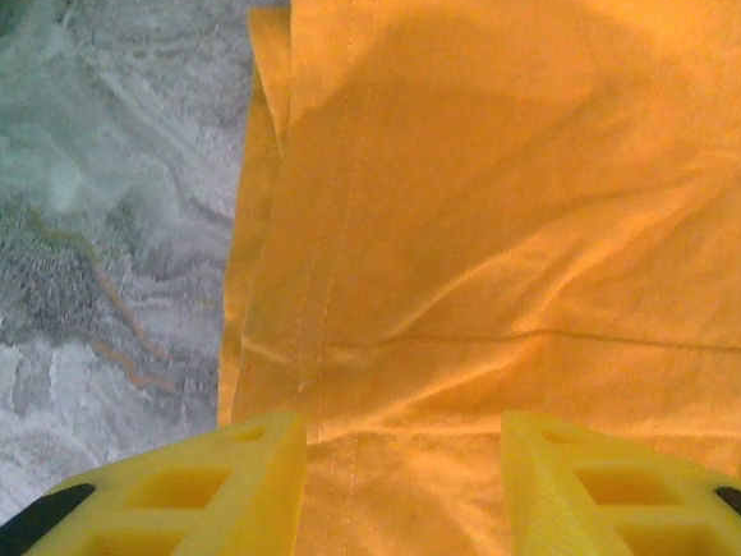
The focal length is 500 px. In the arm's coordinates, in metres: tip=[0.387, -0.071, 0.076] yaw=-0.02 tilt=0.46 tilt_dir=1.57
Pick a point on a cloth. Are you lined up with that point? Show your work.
Cloth: at (518, 197)
Spot straight below the gripper: (403, 391)
Offset right in the picture ≈ 0.031 m
Offset up in the picture ≈ 0.051 m
Picture right, in the arm's axes = (cos(yaw), sin(yaw)) = (cos(-0.02), sin(-0.02)) = (1.000, -0.020)
Picture up, in the arm's axes = (-sin(yaw), cos(yaw)) = (0.020, 1.000)
Move = offset right × picture right + offset up × picture up = 0.031 × (1.000, -0.020) + 0.051 × (0.020, 1.000) = (0.032, 0.050) m
New position = tip + move = (0.387, -0.071) + (0.032, 0.050) = (0.419, -0.021) m
Length of the move = √(0.032² + 0.050²) = 0.059 m
Lined up (within 0.02 m)? 0.059 ≥ 0.02, so no
